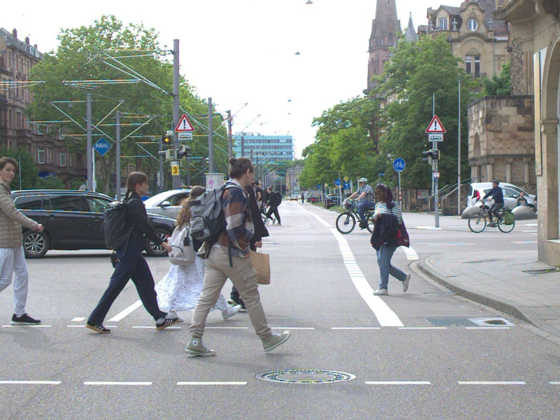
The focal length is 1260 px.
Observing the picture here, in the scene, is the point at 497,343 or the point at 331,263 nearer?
the point at 497,343

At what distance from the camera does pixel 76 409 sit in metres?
8.48

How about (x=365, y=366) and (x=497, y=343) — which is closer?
(x=365, y=366)

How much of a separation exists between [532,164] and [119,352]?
64.1 m

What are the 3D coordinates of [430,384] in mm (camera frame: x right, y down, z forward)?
(1149, 1321, 9569)

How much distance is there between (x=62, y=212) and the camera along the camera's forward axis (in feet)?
88.4

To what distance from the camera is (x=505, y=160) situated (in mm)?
73178

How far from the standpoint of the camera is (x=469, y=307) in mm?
16547

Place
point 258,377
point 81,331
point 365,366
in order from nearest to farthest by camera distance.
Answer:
point 258,377 < point 365,366 < point 81,331

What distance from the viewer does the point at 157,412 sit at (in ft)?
27.4

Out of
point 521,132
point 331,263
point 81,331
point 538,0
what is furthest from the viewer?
point 521,132

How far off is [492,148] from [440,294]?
56.0 meters

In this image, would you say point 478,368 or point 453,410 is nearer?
point 453,410

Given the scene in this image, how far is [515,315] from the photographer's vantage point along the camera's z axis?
15309mm

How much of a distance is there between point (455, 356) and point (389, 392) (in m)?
2.23

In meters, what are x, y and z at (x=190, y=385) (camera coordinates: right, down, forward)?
(-0.67, 1.31, 9.47)

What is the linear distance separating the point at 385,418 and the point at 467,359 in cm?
298

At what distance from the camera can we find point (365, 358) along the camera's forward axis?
36.2 feet

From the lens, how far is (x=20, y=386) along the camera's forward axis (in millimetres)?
9374

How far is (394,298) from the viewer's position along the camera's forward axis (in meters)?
18.1

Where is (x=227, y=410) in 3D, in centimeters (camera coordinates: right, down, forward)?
(-35, 133, 842)

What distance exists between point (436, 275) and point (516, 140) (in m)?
50.9

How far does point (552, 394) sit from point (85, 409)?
132 inches
